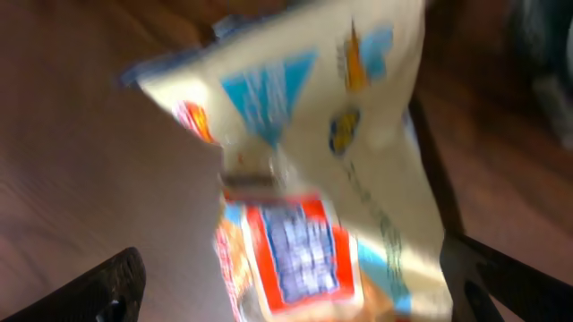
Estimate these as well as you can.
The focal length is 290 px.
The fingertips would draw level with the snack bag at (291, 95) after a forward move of 14 mm.
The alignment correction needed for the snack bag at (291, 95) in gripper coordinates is 2 mm right and 53 mm up.
